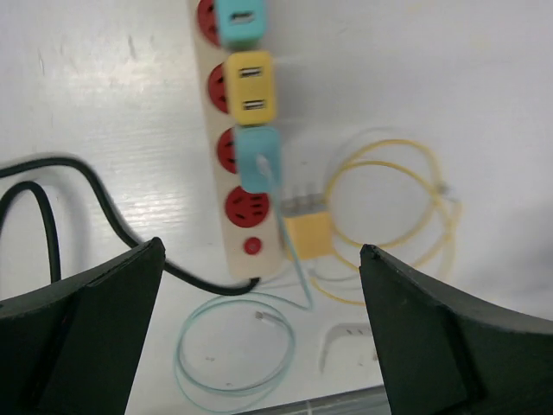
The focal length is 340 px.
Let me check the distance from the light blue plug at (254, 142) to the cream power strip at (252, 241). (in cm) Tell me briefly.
~10 centimetres

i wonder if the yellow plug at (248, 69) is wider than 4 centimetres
Nope.

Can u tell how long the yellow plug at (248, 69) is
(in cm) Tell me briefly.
I'd say 4 centimetres.

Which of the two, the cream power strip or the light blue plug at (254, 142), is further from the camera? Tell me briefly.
That's the cream power strip.

